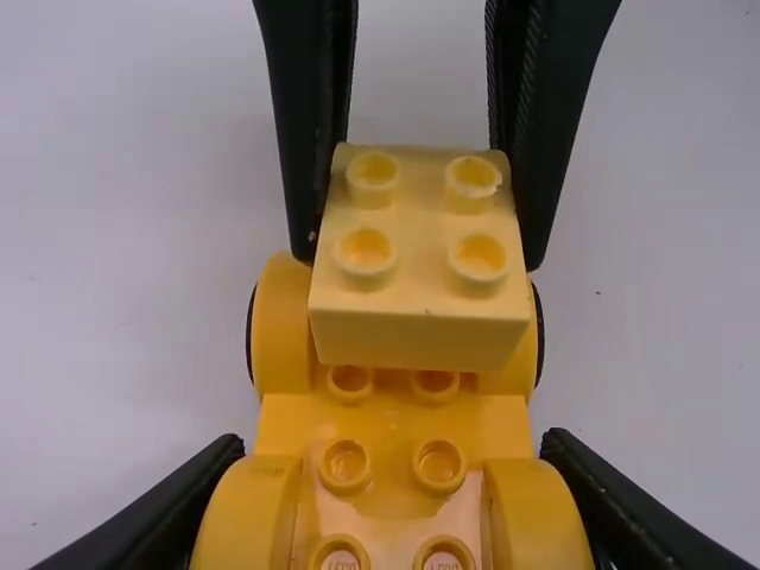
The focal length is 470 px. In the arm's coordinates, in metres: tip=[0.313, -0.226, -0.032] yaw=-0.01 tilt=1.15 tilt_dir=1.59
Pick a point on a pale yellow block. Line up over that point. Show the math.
Pale yellow block: at (422, 325)
Going straight down, the gripper lands at: (392, 457)
Gap right in the picture: about 0.007 m
Gap up in the picture: about 0.005 m
Picture right, in the arm's axes = (cos(yaw), sin(yaw)) = (cos(-0.01), sin(-0.01)) = (1.000, -0.010)
Picture up, in the arm's axes = (-sin(yaw), cos(yaw)) = (0.010, 1.000)
Move = gap right * picture right + gap up * picture up = 0.007 * (1.000, -0.010) + 0.005 * (0.010, 1.000) = (0.007, 0.005) m
New position = tip + move = (0.313, -0.226) + (0.007, 0.005) = (0.320, -0.221) m
Length of the move = sqrt(0.007^2 + 0.005^2) = 0.009 m
Lined up before moving (within 0.02 m)? 0.009 < 0.02, so yes
